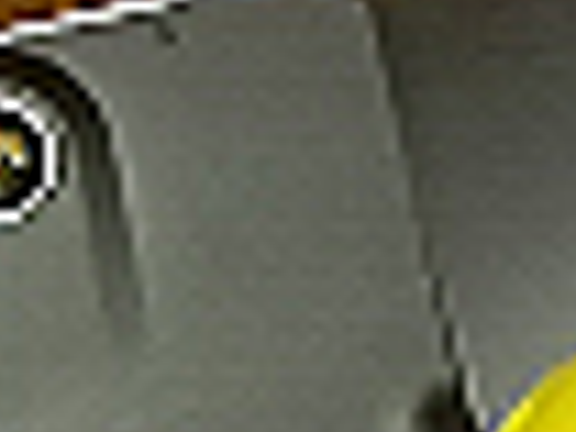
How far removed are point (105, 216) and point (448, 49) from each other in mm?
187

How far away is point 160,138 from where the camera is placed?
1.423 ft

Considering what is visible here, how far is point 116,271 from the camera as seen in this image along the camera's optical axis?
0.424 meters

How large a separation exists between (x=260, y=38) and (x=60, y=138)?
9.8 centimetres

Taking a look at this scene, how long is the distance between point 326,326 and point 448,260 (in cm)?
6.7

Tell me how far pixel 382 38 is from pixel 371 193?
0.085 m

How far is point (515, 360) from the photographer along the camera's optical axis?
458 mm

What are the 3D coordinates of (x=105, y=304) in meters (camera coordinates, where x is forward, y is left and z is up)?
(0.422, 0.078, -0.038)

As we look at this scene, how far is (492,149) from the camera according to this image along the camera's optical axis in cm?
48.4

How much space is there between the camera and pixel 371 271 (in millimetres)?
449

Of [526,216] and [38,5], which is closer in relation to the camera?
[526,216]

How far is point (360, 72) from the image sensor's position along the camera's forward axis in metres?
0.455

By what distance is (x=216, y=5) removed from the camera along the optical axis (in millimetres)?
444

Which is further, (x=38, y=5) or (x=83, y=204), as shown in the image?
(x=38, y=5)

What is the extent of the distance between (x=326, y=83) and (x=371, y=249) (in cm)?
7.6

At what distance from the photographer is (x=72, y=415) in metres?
0.415

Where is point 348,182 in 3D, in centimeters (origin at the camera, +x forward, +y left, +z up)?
(45.1, -2.6, 1.4)

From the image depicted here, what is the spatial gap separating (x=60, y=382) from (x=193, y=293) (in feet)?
0.222

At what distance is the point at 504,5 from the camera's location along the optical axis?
0.505 meters

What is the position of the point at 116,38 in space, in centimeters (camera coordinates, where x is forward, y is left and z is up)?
(43.4, 7.4, 7.6)

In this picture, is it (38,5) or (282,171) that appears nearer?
(282,171)
